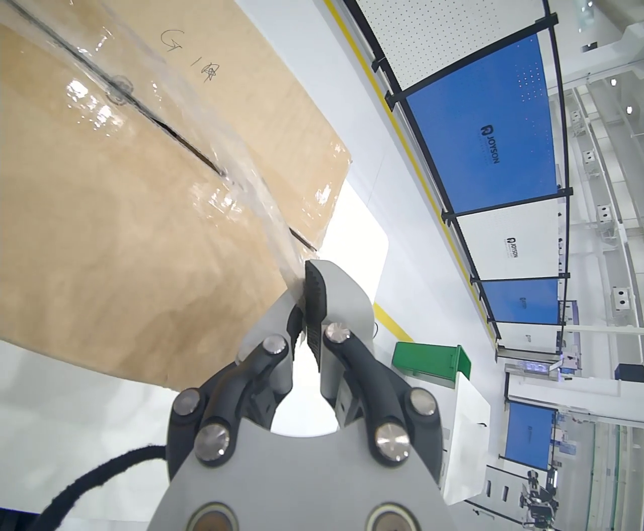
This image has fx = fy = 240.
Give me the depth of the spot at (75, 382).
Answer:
0.20m
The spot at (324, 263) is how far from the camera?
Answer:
0.11m
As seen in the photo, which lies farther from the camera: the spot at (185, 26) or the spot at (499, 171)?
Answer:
The spot at (499, 171)
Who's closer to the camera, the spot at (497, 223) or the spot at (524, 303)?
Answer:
The spot at (497, 223)
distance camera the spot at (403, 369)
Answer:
1.61m
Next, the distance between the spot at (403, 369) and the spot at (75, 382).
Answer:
1.72m
